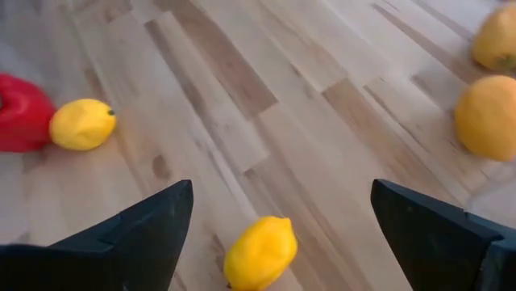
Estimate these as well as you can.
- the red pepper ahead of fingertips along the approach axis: 17.3 centimeters
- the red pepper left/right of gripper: left
